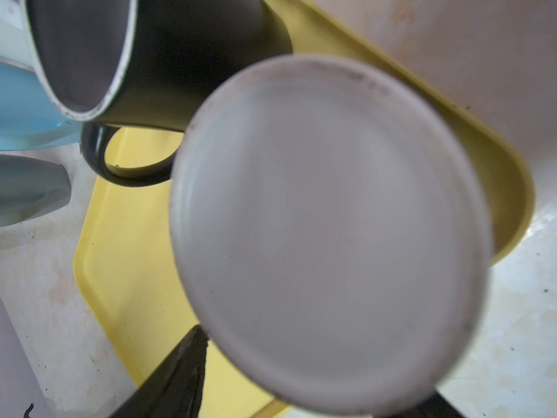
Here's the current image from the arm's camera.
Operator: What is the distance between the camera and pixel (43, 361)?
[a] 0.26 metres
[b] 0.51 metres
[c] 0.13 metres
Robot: b
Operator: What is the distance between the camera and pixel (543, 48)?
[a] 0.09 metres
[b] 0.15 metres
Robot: a
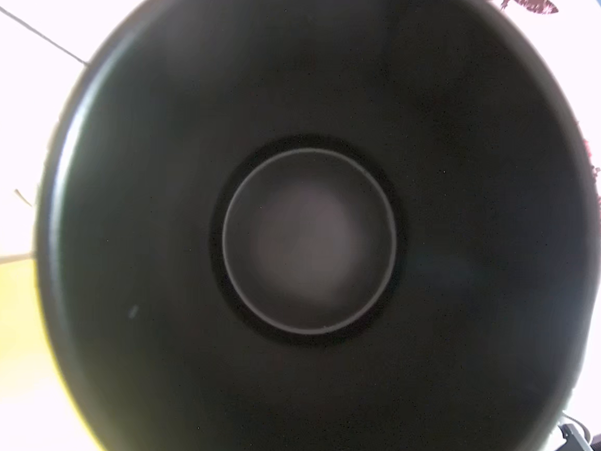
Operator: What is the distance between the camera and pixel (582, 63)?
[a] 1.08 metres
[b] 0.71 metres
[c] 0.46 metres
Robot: b
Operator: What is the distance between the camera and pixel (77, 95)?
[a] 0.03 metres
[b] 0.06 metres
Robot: b
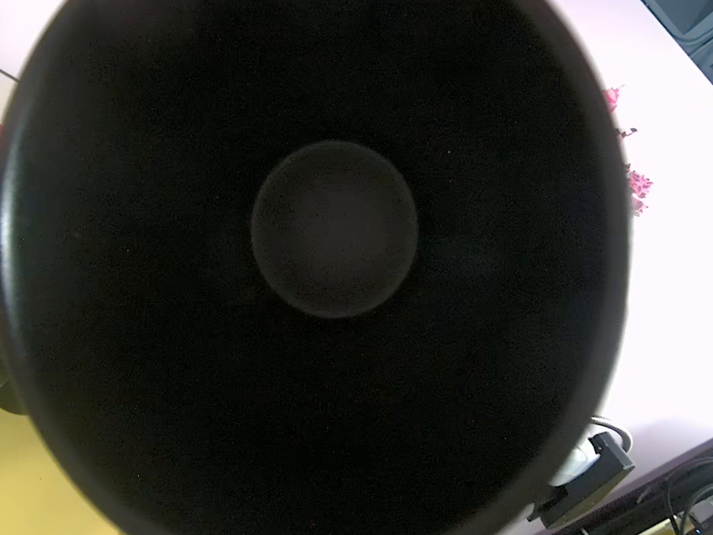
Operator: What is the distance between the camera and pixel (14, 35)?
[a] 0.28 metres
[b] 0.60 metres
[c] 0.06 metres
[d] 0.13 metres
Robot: b
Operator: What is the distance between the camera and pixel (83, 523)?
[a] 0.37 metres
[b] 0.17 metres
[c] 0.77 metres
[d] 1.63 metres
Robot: a
